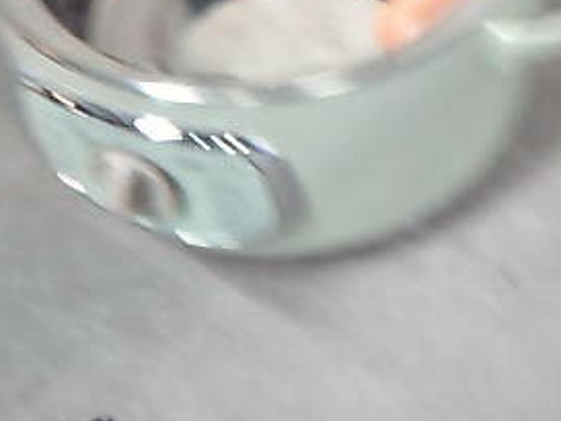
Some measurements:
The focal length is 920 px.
Query: How distant is the spot at column 77, row 218 from the spot at column 309, row 101?
(A) 0.292 metres
(B) 0.120 metres
(C) 0.077 metres
(D) 0.187 metres
Result: D
Query: So how far away from us is the spot at column 77, row 218 in this picture?
(A) 0.250 metres
(B) 0.478 metres
Result: B
Query: How far away does the spot at column 142, row 413 sit from the point where this was shot?
(A) 0.258 metres
(B) 0.098 metres
(C) 0.159 metres
(D) 0.418 metres
Result: D
Query: How far back from the lens is the spot at column 325, row 11?
(A) 0.490 metres
(B) 0.275 metres
Result: A
Query: Does the spot at column 52, row 214 or the spot at column 395, row 366 sit farther from the camera?
(A) the spot at column 52, row 214
(B) the spot at column 395, row 366
Result: A
Query: Taking 0.7 metres as the threshold, is the spot at column 309, row 101 beyond it from the camera?
(A) No
(B) Yes
Result: A
Query: Quick check: how far is the spot at column 52, row 214 from the spot at column 325, row 11?
(A) 0.173 metres
(B) 0.258 metres
(C) 0.116 metres
Result: A
Query: How far is the spot at column 142, row 413 from the spot at column 379, row 413?
(A) 0.056 metres
(B) 0.195 metres
(C) 0.105 metres
Result: C
